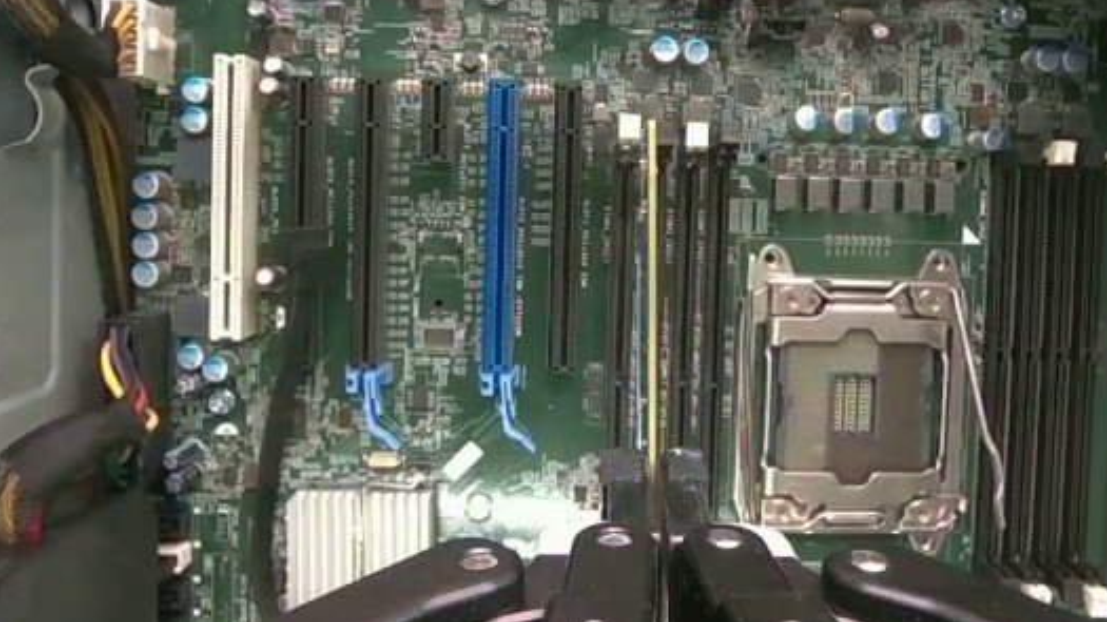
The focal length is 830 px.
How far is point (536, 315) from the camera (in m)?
0.266
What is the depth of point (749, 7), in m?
0.268
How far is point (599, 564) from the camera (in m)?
0.103
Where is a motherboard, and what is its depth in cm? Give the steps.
Pixel: (629, 201)
Edges: (143, 297), (985, 254)
Apparent size = sqrt((985 - 143)**2 + (297 - 254)**2) = 843 px
Physical size ~ 27.2 cm
Distance = focal length * physical size / apparent size = 830 * 27.2 / 843 = 26.8 cm
